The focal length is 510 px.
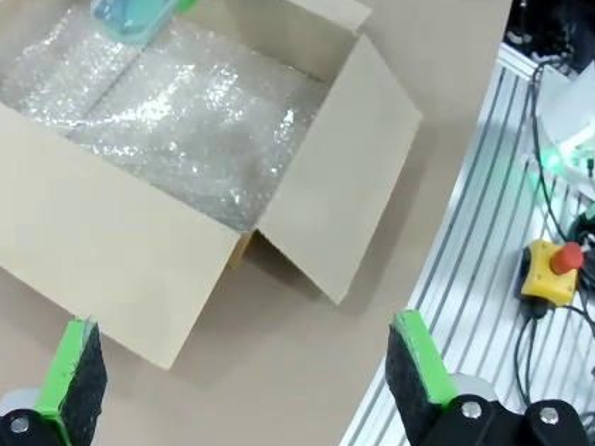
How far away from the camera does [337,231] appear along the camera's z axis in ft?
1.488

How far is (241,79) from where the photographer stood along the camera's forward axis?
56.2 cm

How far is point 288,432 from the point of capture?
44.6 centimetres

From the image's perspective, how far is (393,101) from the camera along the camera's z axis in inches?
20.56

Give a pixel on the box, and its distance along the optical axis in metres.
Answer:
(53, 207), 0.396 metres

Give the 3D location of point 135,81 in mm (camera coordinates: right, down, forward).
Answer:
(-178, -156, 532)

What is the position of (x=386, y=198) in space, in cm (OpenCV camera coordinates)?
(8.8, -2.3, 50.2)

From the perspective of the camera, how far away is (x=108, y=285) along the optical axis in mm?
399

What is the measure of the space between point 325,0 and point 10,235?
0.417 metres

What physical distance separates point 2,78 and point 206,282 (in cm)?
33.9

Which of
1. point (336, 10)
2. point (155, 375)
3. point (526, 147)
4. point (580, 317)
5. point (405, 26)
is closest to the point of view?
point (155, 375)

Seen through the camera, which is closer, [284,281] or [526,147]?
[284,281]

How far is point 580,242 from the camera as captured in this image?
75.8 centimetres

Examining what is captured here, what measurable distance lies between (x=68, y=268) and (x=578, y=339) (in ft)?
2.378

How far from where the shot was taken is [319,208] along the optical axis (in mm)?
438

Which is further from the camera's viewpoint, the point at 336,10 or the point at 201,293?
the point at 336,10

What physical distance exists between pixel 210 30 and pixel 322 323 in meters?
0.362

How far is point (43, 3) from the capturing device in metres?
0.502
